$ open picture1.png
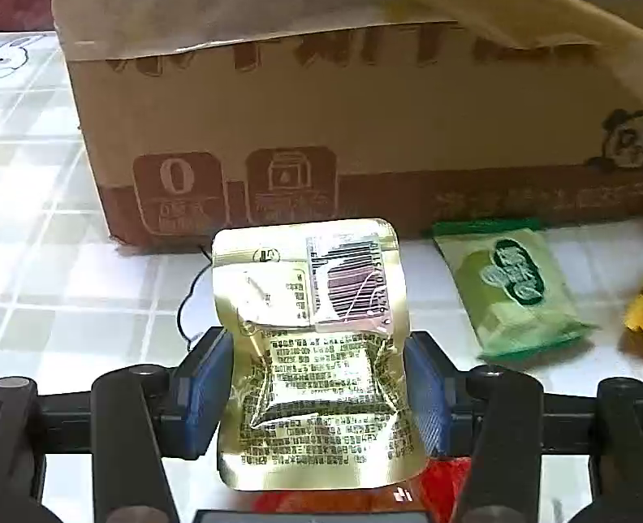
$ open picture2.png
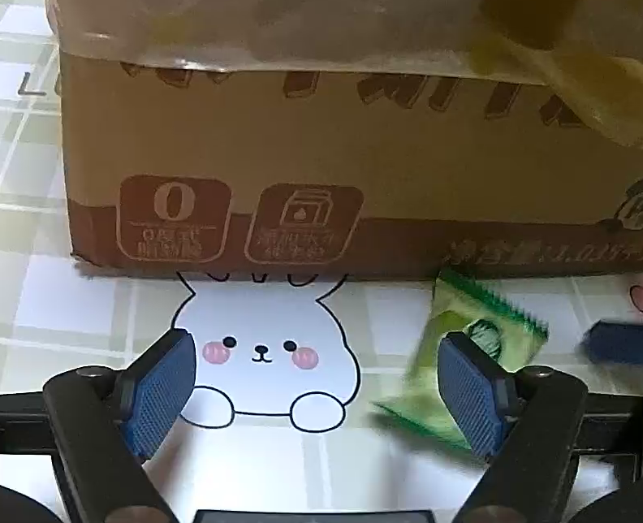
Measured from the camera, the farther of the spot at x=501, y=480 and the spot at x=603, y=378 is the spot at x=603, y=378.
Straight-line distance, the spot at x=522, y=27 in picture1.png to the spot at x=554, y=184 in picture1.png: 10.5cm.
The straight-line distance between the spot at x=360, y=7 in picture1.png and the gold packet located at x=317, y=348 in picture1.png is 11.3cm.
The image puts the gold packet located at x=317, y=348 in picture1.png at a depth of 13.8cm.
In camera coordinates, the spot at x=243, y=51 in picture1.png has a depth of 19.4cm.
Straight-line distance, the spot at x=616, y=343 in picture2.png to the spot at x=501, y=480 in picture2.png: 18.8cm.
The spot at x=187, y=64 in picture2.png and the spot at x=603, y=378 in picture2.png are 20.8cm apart.
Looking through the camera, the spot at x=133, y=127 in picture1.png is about 21.1cm away.
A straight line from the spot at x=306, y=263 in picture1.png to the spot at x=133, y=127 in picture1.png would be 10.4cm long.
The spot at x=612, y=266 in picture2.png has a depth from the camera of 27.5cm.
